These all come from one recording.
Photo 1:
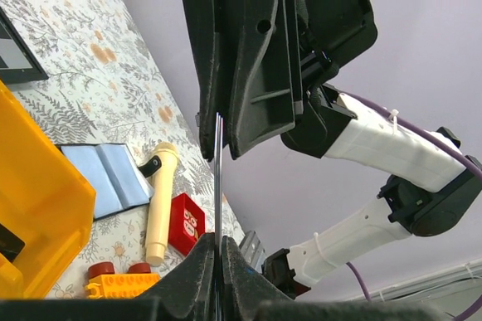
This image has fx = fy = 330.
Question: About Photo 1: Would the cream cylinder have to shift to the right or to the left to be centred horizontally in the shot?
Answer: right

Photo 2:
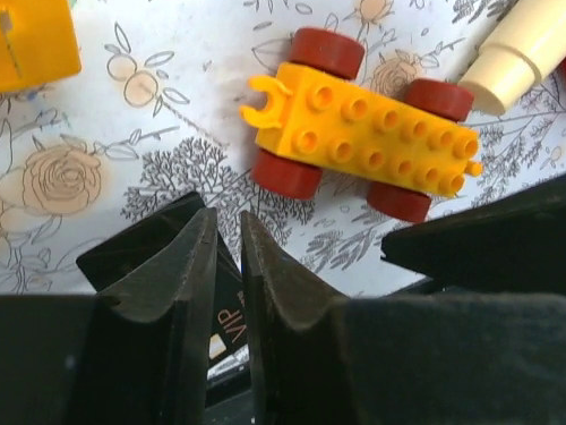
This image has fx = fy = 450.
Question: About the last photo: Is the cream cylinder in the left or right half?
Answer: right

